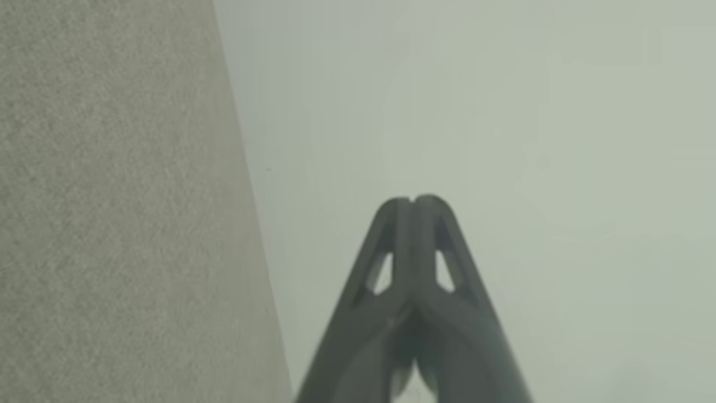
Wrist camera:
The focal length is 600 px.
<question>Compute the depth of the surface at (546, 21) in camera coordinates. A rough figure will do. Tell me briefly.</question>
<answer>The scene depth at the surface at (546, 21) is 567 mm.</answer>
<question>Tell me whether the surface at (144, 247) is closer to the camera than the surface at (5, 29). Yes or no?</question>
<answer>no</answer>
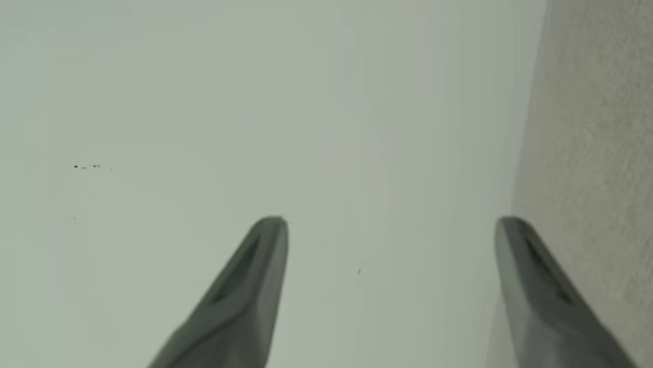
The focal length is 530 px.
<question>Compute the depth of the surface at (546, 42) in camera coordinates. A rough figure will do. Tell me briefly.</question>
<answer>The scene depth at the surface at (546, 42) is 360 mm.</answer>
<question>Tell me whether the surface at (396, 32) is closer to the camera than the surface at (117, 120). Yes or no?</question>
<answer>yes</answer>
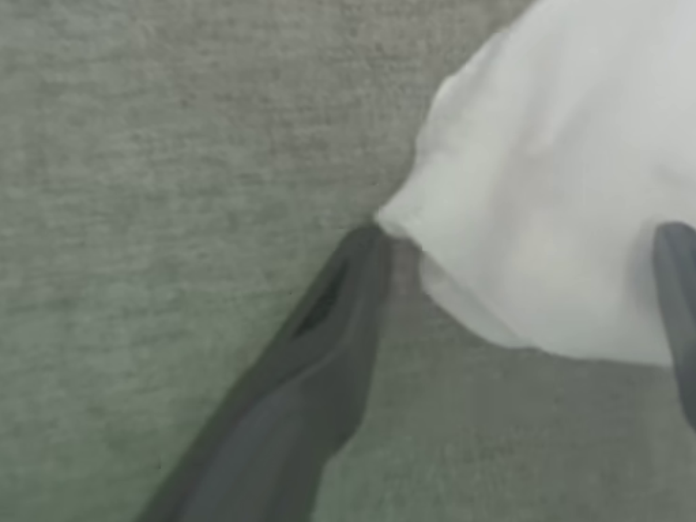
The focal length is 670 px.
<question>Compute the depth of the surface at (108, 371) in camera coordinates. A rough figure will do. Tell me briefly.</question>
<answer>The scene depth at the surface at (108, 371) is 107 mm.</answer>
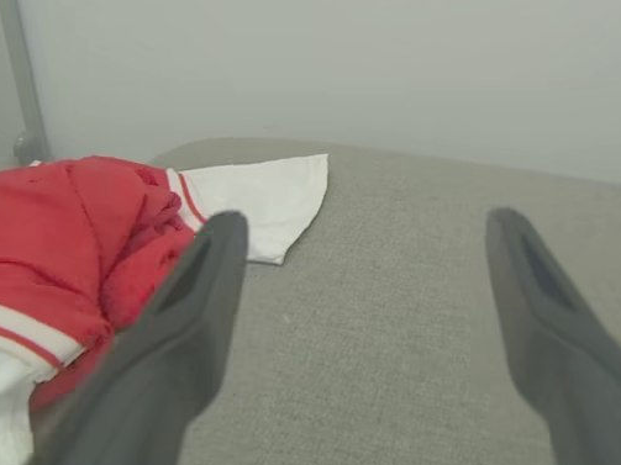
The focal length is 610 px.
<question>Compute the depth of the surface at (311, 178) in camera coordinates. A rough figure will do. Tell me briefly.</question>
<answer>The scene depth at the surface at (311, 178) is 453 mm.</answer>
